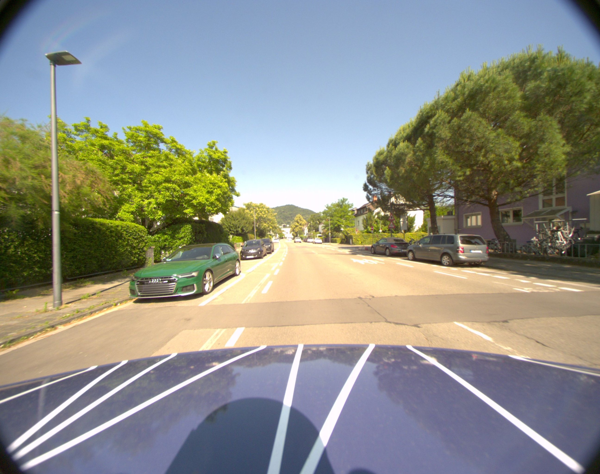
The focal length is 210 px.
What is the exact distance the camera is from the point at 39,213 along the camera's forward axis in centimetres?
521

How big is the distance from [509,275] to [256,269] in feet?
37.5

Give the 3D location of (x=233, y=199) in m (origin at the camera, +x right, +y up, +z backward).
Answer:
(-5.55, 3.24, -17.22)

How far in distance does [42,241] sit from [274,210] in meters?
46.4

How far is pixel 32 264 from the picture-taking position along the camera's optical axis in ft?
19.5

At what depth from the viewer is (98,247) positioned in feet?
26.0

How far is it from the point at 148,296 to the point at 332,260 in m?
11.7

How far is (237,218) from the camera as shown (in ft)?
103

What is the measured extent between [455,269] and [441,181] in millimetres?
5648

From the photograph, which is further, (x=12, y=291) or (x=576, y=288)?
(x=576, y=288)

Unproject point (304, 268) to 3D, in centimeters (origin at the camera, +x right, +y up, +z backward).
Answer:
(18, -159, -1159)

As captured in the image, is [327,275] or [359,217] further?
[359,217]

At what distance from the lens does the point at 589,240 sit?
11.0m

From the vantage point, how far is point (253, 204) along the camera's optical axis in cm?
4828

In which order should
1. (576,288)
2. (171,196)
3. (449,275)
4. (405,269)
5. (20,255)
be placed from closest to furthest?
(20,255)
(576,288)
(449,275)
(405,269)
(171,196)

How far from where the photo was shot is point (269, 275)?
31.1 ft

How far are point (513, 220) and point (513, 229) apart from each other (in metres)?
0.79

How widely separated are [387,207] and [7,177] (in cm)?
2259

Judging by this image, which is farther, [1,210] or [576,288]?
[576,288]

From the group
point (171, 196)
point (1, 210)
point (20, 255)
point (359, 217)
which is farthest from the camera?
point (359, 217)

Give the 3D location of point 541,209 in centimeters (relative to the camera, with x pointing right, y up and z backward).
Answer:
(1755, 215, -1539)

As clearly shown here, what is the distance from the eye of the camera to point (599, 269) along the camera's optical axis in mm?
8586

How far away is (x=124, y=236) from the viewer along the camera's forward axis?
9.11 m
